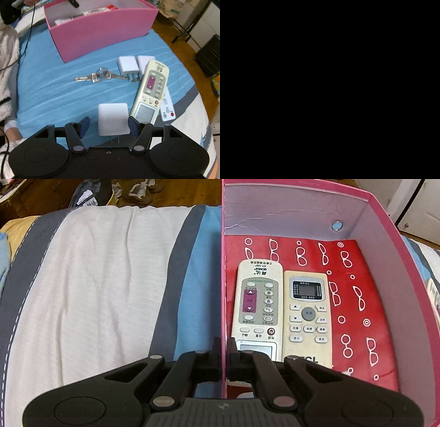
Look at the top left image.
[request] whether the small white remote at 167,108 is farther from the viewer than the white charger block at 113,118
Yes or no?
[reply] Yes.
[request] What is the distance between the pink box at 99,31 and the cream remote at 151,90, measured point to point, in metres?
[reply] 0.172 metres.
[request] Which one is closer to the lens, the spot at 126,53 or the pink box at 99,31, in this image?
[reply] The pink box at 99,31.
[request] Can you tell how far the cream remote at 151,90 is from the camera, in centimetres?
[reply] 19.6 centimetres.
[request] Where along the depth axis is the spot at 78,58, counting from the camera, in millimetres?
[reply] 245 millimetres.
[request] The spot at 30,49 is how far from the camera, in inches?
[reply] 9.7 inches.
